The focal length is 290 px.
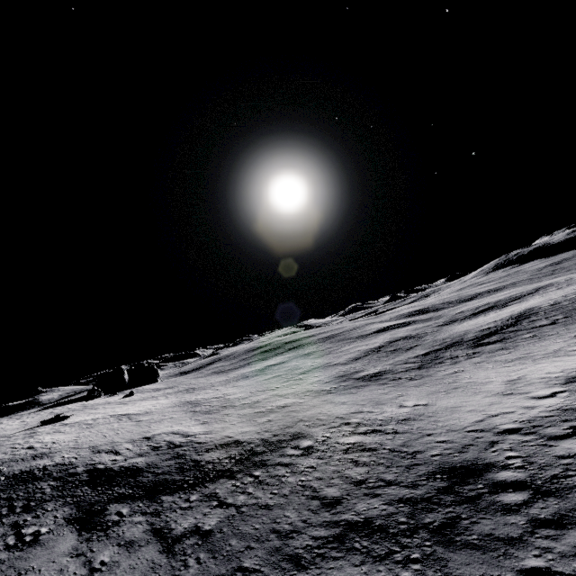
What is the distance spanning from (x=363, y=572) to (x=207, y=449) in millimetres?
17576

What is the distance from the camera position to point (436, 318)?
65812 millimetres

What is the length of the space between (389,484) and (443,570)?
497cm

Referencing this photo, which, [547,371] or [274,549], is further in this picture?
[547,371]

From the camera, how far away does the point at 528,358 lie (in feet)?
83.8

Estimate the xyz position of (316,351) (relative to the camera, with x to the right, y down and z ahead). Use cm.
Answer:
(698, 1563, 7094)

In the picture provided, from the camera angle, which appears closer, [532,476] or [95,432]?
[532,476]

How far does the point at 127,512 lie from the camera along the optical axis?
59.4ft

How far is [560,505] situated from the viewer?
1040 cm

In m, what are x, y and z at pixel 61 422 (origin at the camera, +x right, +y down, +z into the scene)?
(-33.03, 19.64, 42.03)

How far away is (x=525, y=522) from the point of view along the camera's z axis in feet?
33.5

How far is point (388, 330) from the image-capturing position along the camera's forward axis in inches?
2739

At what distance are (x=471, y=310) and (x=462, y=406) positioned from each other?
4694 cm

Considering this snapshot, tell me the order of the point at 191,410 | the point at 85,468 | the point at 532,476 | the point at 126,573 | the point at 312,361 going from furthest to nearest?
the point at 312,361, the point at 191,410, the point at 85,468, the point at 126,573, the point at 532,476

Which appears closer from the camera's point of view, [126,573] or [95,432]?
[126,573]

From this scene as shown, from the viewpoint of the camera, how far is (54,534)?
1705cm

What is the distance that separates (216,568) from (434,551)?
9066 mm

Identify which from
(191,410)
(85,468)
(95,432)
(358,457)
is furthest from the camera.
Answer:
(191,410)

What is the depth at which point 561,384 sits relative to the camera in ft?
62.0

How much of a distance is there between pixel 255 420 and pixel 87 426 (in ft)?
77.5

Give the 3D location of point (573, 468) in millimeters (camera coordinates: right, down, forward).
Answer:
(11681, 7377, 11773)

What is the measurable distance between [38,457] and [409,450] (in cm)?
3261

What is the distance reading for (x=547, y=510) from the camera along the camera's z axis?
1036cm
